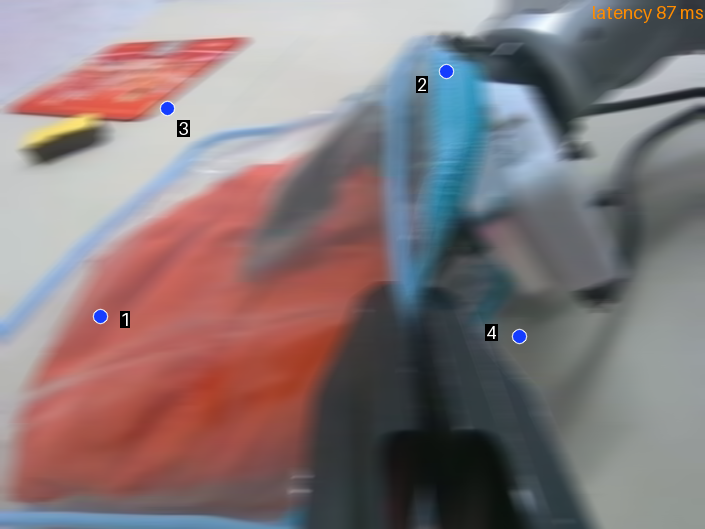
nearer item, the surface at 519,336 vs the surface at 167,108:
The surface at 519,336
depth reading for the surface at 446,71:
11.0 cm
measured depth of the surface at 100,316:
19.5 cm
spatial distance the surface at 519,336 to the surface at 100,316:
18.5 cm
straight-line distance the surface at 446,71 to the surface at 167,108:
41.5 cm
